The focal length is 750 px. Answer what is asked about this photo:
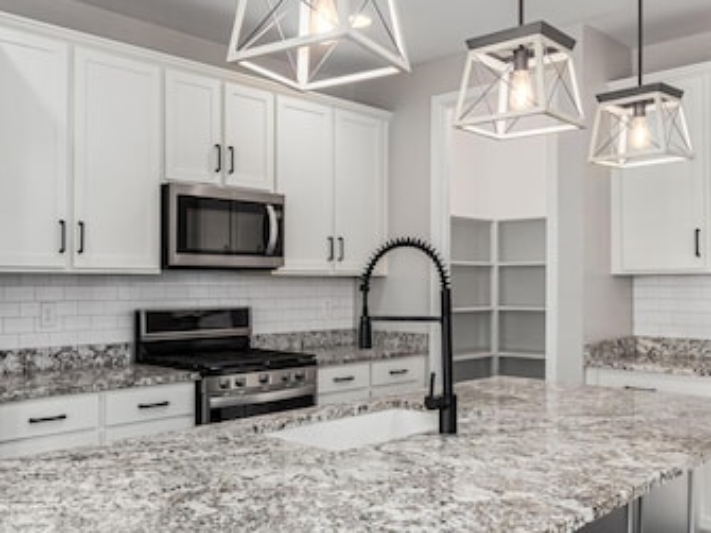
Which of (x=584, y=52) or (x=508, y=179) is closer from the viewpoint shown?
(x=584, y=52)

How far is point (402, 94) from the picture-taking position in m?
4.93

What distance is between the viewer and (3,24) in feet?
9.77

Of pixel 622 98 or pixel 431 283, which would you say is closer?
pixel 622 98

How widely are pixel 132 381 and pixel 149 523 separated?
200 centimetres

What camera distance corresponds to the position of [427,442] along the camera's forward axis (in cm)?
192

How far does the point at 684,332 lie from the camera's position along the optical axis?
4.44 meters

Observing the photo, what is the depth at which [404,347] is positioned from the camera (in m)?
4.70

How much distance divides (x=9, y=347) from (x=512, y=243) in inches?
158

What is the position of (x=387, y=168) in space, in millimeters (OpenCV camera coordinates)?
(195, -632, 4931)

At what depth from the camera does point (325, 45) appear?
1.49 metres

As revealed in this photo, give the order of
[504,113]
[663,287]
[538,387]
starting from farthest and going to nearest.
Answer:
[663,287]
[538,387]
[504,113]

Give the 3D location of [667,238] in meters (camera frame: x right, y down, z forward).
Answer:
(1.66, -0.14, 4.19)

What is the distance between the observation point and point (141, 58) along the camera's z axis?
3502 millimetres

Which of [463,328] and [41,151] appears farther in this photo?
[463,328]

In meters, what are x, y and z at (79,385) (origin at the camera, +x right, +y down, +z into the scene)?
(-1.13, 0.48, 2.94)

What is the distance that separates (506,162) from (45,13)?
372 cm

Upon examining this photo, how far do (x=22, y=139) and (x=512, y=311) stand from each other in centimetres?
403

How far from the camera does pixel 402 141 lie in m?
4.89

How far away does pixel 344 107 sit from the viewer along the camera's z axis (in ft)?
15.1

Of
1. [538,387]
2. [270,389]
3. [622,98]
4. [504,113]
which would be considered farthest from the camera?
[270,389]

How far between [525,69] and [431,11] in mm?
2106

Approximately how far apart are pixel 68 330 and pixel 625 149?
8.33 feet
